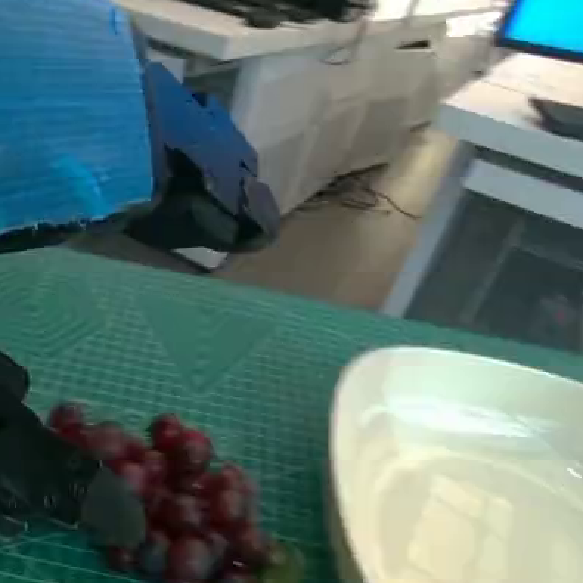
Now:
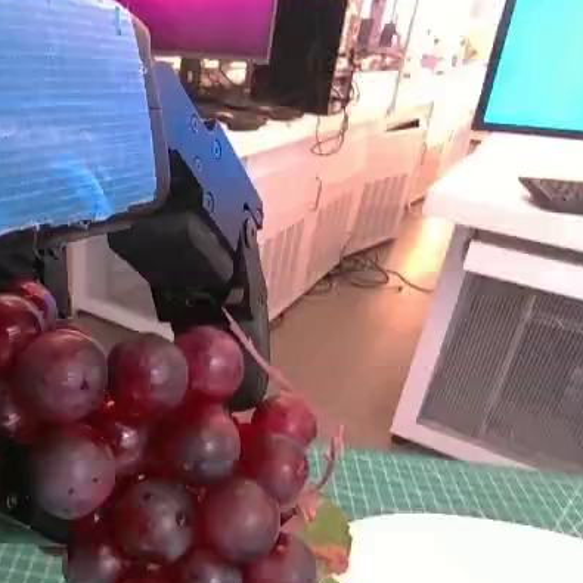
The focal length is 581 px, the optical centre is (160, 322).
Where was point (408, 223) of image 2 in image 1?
[403, 149]
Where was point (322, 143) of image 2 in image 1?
[333, 52]
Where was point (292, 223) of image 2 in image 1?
[293, 135]
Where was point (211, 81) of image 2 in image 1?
out of view
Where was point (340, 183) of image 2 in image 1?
[344, 100]
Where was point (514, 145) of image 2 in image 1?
[530, 65]
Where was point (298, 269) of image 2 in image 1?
[294, 183]
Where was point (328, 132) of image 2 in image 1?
[341, 40]
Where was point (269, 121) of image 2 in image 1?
[283, 22]
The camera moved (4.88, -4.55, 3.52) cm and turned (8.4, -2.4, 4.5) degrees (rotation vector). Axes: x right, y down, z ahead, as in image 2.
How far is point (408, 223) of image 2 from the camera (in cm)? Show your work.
In image 1: (403, 149)
Lens distortion: small
With the camera's turn undone = (403, 149) rotated by (-8.4, 2.4, -4.5) degrees = (412, 217)
Disparity in y = 217 - 223 = -6 px, too small to triangulate
Depth by eye ~ 373.6 cm
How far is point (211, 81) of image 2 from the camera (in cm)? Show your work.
In image 1: out of view, so can't triangulate
Depth by eye ~ 200.6 cm
